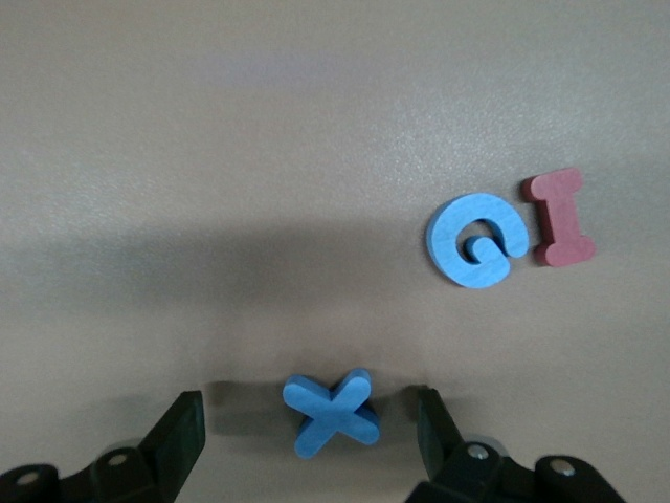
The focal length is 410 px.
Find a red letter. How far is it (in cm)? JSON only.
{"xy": [563, 246], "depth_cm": 13.5}
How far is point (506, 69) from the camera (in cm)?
13.5
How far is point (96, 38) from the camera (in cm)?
13.8
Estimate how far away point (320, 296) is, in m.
0.146
